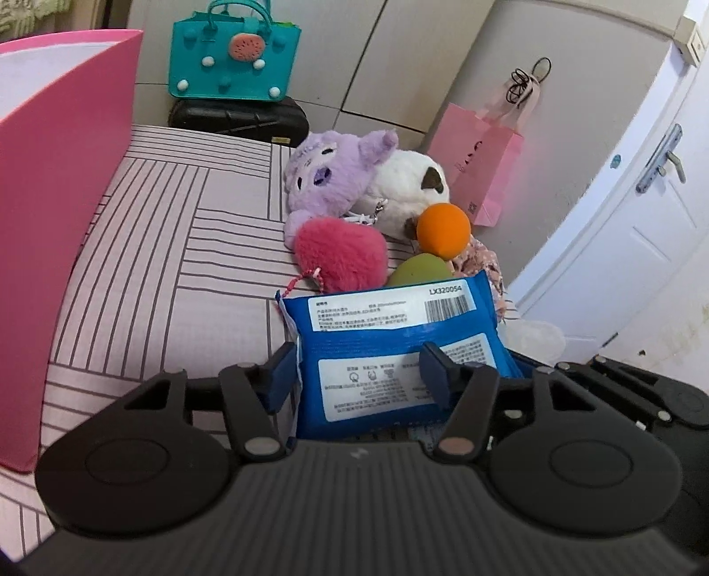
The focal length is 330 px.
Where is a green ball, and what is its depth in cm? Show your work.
Position in the image: (418, 270)
Opposite edges: (392, 273), (447, 264)
Size in pixels = sqrt((447 - 392)**2 + (273 - 264)**2) = 56 px
Real size ~ 3.7 cm
Distance from the camera = focal length * real size / size in pixels = 330 * 3.7 / 56 = 21.8 cm
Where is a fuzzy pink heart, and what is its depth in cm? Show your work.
Position in the image: (339, 252)
Opposite edges: (294, 257), (387, 250)
Size in pixels = sqrt((387 - 294)**2 + (257 - 250)**2) = 93 px
Real size ~ 6.0 cm
Distance from the camera = focal length * real size / size in pixels = 330 * 6.0 / 93 = 21.3 cm
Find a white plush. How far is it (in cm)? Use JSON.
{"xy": [407, 186], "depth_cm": 23.9}
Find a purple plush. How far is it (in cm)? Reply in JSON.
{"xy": [330, 177], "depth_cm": 22.4}
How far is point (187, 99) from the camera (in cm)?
63.3
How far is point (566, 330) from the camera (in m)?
1.00
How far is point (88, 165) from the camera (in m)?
0.14
